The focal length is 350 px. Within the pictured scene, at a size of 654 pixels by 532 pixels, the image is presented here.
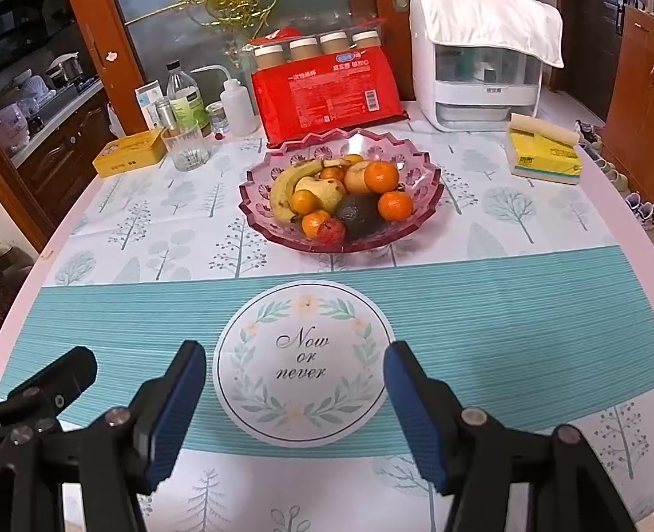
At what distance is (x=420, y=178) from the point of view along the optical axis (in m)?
0.475

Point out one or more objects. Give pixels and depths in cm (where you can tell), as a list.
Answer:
- pear [322,189]: 46.3 cm
- avocado [359,210]: 44.4 cm
- small red fruit [332,232]: 41.8 cm
- banana [285,190]: 47.3 cm
- pink glass bowl [425,181]
- apple [357,174]: 48.0 cm

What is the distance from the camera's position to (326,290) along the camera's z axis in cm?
43.0

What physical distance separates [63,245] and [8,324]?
20.3cm

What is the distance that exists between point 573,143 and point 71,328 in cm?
88.0

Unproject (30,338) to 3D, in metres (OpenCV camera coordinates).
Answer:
(-0.482, 0.126, 0.413)

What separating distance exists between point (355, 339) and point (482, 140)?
1.611ft

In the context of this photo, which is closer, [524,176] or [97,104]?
[524,176]

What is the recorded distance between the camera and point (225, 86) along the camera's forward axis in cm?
64.8

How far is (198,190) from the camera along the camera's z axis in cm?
60.3

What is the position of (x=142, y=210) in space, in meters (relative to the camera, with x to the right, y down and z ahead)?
(-0.348, -0.104, 0.591)

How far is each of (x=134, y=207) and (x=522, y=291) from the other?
2.205 feet

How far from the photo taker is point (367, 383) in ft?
1.132

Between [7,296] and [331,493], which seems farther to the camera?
[7,296]

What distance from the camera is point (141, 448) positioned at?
70mm

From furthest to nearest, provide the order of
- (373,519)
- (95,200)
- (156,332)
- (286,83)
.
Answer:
(95,200) → (286,83) → (156,332) → (373,519)

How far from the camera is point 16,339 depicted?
41.2 centimetres

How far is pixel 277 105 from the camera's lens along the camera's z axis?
23.70 inches
